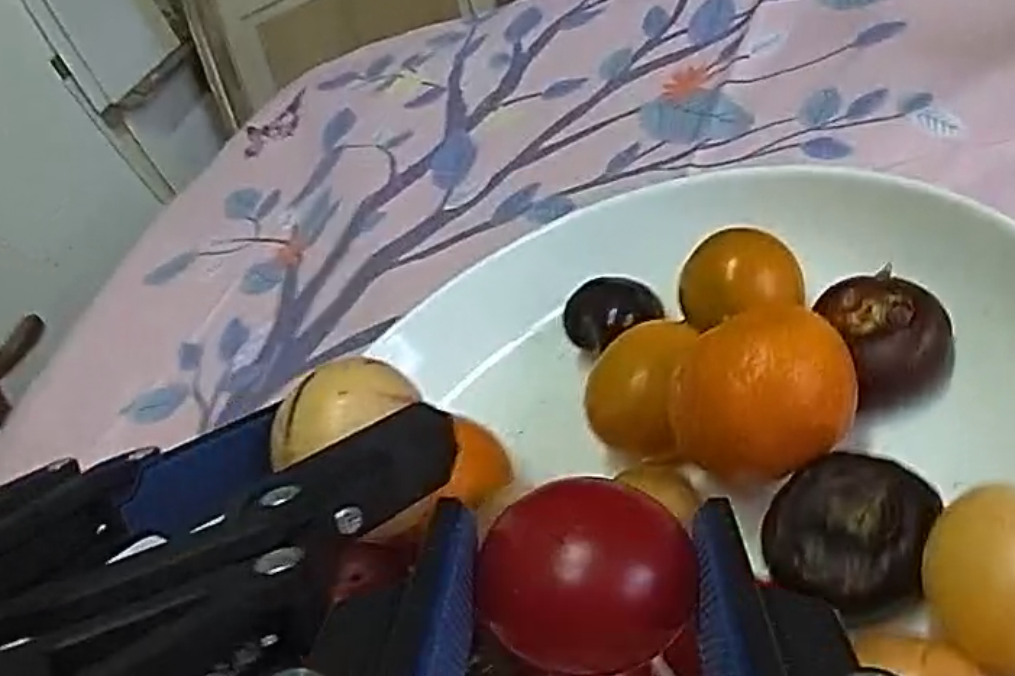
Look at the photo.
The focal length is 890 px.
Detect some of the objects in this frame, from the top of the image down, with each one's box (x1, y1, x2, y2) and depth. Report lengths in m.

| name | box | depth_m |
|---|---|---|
| dark brown water chestnut | [815, 269, 953, 410] | 0.226 |
| dark brown water chestnut | [760, 452, 943, 615] | 0.189 |

